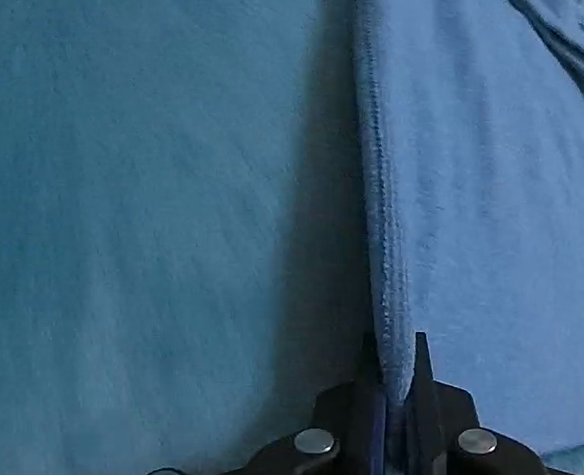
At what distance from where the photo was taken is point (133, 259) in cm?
9.9

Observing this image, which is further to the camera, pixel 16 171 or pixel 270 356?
pixel 270 356

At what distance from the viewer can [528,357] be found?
6.74 inches

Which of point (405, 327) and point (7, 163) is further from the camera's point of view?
point (405, 327)

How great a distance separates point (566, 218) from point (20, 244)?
243 mm

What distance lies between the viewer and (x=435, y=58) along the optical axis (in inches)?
7.29

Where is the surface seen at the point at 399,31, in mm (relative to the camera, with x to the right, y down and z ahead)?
(39, -79, 168)

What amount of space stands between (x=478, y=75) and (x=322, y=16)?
0.093m

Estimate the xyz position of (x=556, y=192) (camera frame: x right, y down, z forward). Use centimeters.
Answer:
(13.9, -2.3, 22.7)

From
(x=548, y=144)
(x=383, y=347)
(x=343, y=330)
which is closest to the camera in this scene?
(x=383, y=347)

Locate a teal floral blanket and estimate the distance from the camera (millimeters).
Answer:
[64, 136], 94 millimeters

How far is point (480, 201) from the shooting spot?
0.587 feet

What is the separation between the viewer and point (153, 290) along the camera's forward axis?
0.101 metres

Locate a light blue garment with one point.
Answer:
(480, 153)

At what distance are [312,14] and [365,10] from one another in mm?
22

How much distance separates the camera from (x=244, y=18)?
13.1 centimetres

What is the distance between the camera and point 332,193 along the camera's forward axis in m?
0.140

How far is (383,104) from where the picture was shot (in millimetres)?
147

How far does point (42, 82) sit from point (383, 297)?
0.094 m
